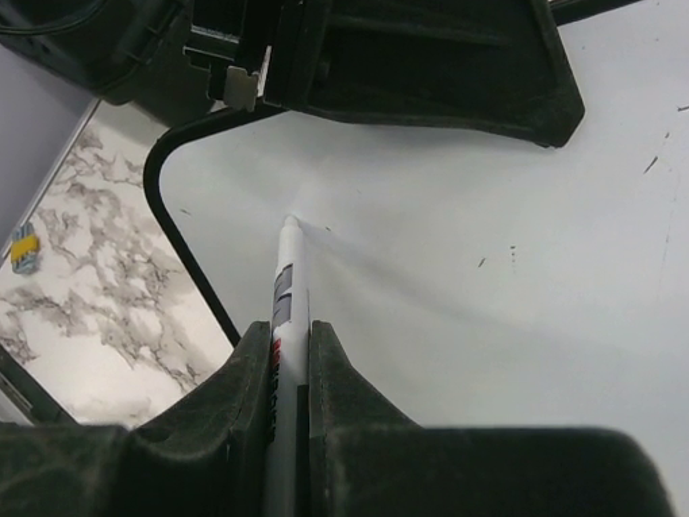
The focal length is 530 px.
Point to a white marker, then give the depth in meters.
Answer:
(287, 277), 0.153 meters

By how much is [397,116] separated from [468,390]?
0.135m

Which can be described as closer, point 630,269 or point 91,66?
point 630,269

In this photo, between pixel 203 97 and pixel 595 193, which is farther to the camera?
pixel 203 97

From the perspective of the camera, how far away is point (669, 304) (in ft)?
0.607

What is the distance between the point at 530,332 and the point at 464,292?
0.032 meters

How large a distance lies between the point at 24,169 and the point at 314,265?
0.534 m

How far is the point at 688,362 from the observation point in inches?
7.94

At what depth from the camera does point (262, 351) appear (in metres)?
0.119

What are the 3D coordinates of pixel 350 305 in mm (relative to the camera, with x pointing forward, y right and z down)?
(203, 2, 18)

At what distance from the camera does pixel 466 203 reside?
17.2 cm

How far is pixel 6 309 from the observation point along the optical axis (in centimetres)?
52.9

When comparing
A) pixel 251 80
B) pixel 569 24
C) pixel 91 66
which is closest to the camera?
pixel 251 80

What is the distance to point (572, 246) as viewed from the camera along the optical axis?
17.7 centimetres

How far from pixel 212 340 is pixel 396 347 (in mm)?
261

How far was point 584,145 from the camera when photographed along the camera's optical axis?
0.156 m

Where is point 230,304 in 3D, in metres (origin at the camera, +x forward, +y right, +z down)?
(0.205, -0.045, 0.018)

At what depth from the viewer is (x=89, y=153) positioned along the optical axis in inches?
21.64
